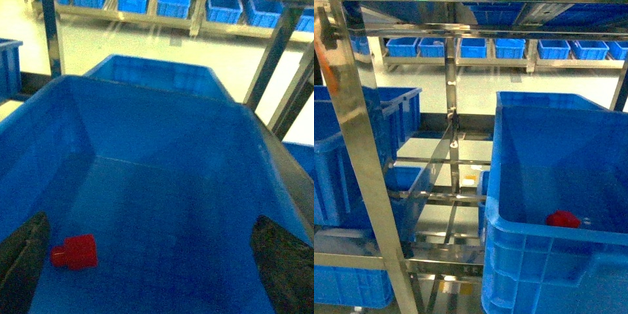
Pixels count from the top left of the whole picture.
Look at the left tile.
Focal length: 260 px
Determine whether the red block located at <76, 251> is positioned to the right of the gripper in the frame. Answer in JSON.
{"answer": false}
Along the approach vector, what's the offset from the TCP to the red block located at <76, 251>? (Unit: cm) Answer in JSON.
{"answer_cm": 16.1}
In the gripper frame, how far must I translate up or down so I'm aligned with the red block located at <76, 251>? (Unit: cm) Answer in JSON. Count up as positive.
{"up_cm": -20.0}
